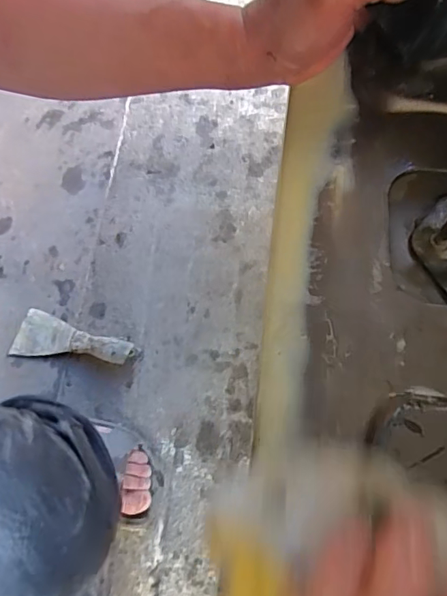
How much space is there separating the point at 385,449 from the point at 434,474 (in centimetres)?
2.1

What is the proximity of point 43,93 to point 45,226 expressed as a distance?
523 millimetres

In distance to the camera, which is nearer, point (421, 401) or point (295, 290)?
point (421, 401)

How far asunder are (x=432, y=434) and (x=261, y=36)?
0.740ft

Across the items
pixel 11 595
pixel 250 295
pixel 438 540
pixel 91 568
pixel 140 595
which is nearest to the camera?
pixel 438 540

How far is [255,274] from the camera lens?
776 mm

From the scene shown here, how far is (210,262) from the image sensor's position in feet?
2.62

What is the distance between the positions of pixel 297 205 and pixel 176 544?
54.0 cm

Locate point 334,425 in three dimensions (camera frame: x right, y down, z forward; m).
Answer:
(0.050, 0.054, 0.218)

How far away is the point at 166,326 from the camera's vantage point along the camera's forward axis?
76.9 cm

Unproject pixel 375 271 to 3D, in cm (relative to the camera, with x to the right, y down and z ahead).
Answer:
(7.9, -1.5, 24.4)

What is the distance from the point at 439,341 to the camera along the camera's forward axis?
0.741 ft

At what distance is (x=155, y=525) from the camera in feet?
2.20

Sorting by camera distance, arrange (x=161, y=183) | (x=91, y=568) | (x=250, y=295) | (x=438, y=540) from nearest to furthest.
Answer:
1. (x=438, y=540)
2. (x=91, y=568)
3. (x=250, y=295)
4. (x=161, y=183)

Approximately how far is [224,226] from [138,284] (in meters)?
0.17

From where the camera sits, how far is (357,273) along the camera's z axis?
24.6 cm

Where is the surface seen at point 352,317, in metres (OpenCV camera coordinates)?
(0.064, 0.008, 0.238)

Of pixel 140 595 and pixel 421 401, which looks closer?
pixel 421 401

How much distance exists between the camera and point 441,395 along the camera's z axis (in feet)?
0.71

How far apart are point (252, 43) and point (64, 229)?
0.63 metres

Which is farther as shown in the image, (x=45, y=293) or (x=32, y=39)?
(x=45, y=293)

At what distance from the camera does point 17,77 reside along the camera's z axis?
0.33 m

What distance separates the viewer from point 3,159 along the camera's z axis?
90.4cm
